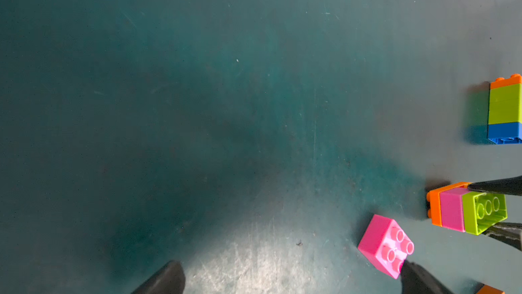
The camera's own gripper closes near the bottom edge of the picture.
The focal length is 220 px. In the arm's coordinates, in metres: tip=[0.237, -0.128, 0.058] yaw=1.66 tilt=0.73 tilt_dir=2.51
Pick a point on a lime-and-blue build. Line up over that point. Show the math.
Lime-and-blue build: at (512, 93)
Spot straight below the gripper: (254, 242)
Offset right in the picture: about 0.328 m
Offset up in the picture: about 0.124 m
Picture right, in the arm's axes = (cos(yaw), sin(yaw)) = (cos(1.66), sin(1.66)) = (-0.089, 0.996)
Picture up, in the arm's axes = (-sin(yaw), cos(yaw)) = (-0.996, -0.089)
Move = offset right * picture right + offset up * picture up = 0.328 * (-0.089, 0.996) + 0.124 * (-0.996, -0.089) = (-0.153, 0.316) m
New position = tip + move = (0.237, -0.128) + (-0.153, 0.316) = (0.084, 0.188) m
Length of the move = sqrt((-0.153)^2 + 0.316^2) = 0.351 m
Lined up to begin with (within 0.02 m)? 0.351 >= 0.02, so no
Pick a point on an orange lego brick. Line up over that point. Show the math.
Orange lego brick: at (434, 214)
Spot straight below the gripper: (254, 242)
Offset right in the picture: about 0.177 m
Offset up in the picture: about -0.003 m
Picture right, in the arm's axes = (cos(yaw), sin(yaw)) = (cos(1.66), sin(1.66)) = (-0.089, 0.996)
Picture up, in the arm's axes = (-sin(yaw), cos(yaw)) = (-0.996, -0.089)
Move = offset right * picture right + offset up * picture up = 0.177 * (-0.089, 0.996) + (-0.003) * (-0.996, -0.089) = (-0.013, 0.177) m
New position = tip + move = (0.237, -0.128) + (-0.013, 0.177) = (0.224, 0.049) m
Length of the move = sqrt((-0.013)^2 + 0.177^2) = 0.177 m
Lined up to begin with (within 0.02 m)? 0.177 >= 0.02, so no
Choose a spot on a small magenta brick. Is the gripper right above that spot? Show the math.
Small magenta brick: at (385, 246)
Spot straight below the gripper: (254, 242)
Offset right in the picture: about 0.095 m
Offset up in the picture: about -0.014 m
Picture right, in the arm's axes = (cos(yaw), sin(yaw)) = (cos(1.66), sin(1.66)) = (-0.089, 0.996)
Picture up, in the arm's axes = (-sin(yaw), cos(yaw)) = (-0.996, -0.089)
Move = offset right * picture right + offset up * picture up = 0.095 * (-0.089, 0.996) + (-0.014) * (-0.996, -0.089) = (0.005, 0.096) m
New position = tip + move = (0.237, -0.128) + (0.005, 0.096) = (0.242, -0.032) m
Length of the move = sqrt(0.005^2 + 0.096^2) = 0.096 m
Lined up (within 0.02 m)? 0.096 >= 0.02, so no
